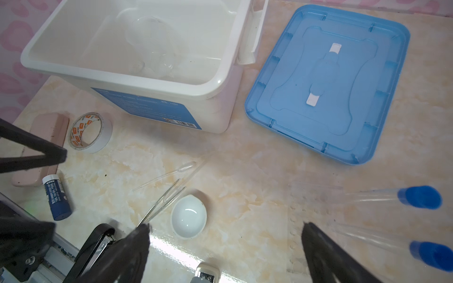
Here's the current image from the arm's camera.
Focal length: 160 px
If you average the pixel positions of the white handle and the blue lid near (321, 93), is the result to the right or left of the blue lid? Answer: Left.
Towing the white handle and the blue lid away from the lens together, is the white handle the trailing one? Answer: Yes.
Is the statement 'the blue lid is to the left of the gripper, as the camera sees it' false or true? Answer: False.
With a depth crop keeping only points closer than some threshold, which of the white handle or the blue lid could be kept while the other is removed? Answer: The white handle.
